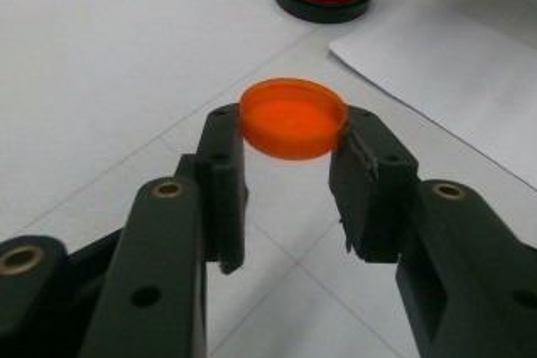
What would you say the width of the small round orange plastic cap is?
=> around 3.1 cm
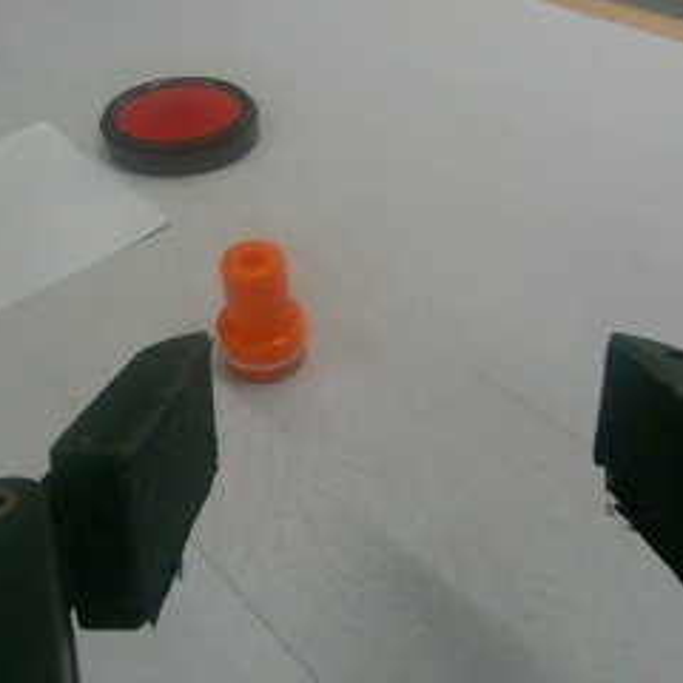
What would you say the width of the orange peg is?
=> around 2.3 cm
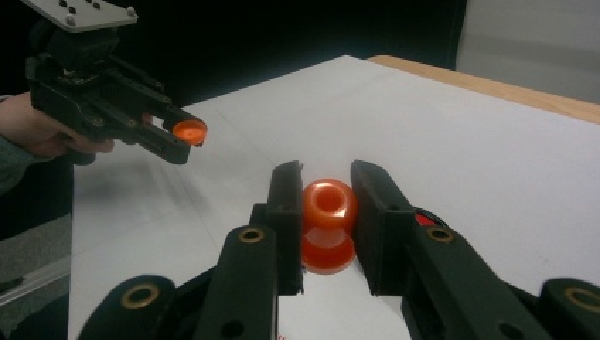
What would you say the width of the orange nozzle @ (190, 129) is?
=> around 2.6 cm
